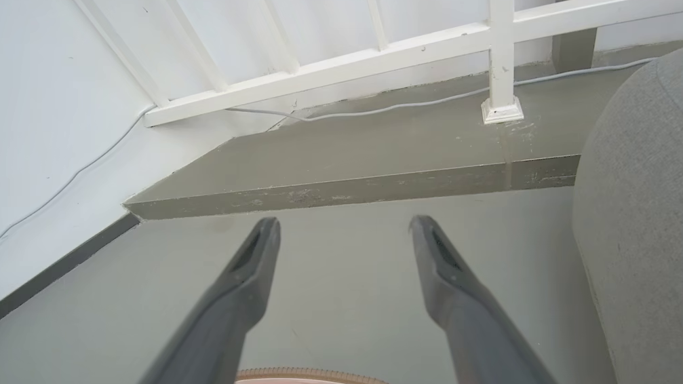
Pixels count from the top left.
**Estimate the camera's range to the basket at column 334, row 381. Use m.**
0.372

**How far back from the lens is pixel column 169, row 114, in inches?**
33.1

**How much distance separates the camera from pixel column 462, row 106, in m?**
0.741

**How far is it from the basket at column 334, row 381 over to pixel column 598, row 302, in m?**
0.298

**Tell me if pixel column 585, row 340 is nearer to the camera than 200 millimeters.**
No

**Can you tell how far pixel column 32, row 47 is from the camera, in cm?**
68.2

